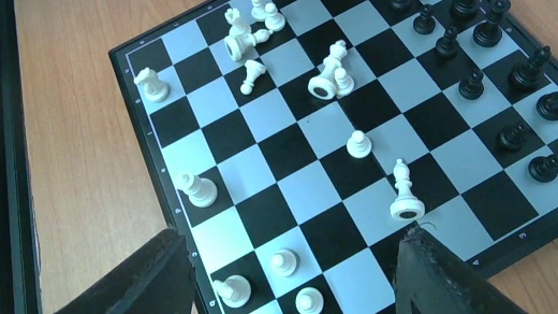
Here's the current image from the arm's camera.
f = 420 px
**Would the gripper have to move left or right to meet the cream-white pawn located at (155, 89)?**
left

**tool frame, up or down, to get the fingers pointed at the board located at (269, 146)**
down

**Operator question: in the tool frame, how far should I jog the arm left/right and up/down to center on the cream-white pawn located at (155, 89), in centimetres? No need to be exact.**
left: 10 centimetres / down: 6 centimetres

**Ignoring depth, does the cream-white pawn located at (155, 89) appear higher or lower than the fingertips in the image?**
higher

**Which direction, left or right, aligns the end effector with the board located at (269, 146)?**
left

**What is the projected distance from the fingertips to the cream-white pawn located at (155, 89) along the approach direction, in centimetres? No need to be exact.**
about 21 centimetres

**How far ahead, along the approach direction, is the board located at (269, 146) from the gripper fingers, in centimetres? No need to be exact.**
about 18 centimetres

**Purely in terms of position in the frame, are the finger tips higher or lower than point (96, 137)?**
lower

